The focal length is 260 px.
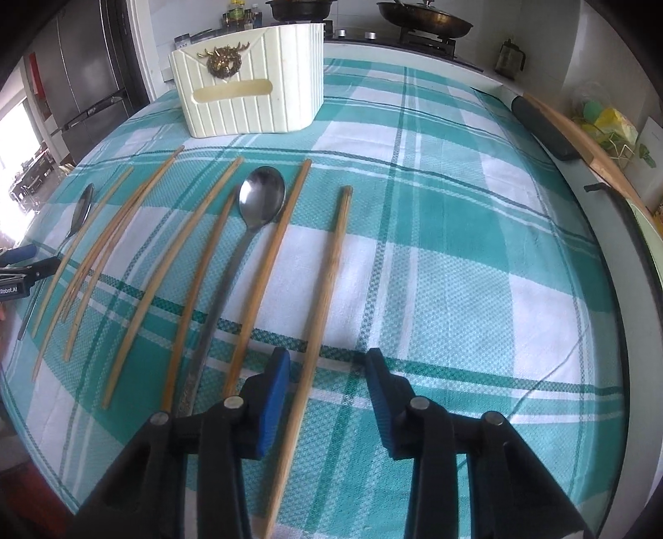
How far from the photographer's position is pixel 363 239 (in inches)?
6.47

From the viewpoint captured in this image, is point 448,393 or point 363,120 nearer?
point 448,393

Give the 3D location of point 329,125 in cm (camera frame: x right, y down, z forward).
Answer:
(0.3, -18.3, 24.8)

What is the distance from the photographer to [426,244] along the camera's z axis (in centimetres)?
16.3

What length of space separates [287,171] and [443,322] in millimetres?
171

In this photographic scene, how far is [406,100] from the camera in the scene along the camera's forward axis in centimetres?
31.0

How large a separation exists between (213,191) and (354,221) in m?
0.119

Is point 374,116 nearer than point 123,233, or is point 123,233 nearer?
point 123,233

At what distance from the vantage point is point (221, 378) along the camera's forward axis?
0.120m

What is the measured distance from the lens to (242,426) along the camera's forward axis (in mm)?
65

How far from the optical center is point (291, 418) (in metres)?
0.109

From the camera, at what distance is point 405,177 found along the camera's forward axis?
20.0cm

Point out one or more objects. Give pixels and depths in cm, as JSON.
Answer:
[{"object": "cream ribbed utensil holder", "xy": [253, 83], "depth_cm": 18.5}]

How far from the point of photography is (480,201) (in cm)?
19.0

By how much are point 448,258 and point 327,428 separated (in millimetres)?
129

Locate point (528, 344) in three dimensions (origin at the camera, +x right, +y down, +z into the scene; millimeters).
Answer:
(132, 38, 125)

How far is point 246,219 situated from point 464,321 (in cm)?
15.7

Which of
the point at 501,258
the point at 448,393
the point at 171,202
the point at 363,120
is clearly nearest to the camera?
the point at 448,393
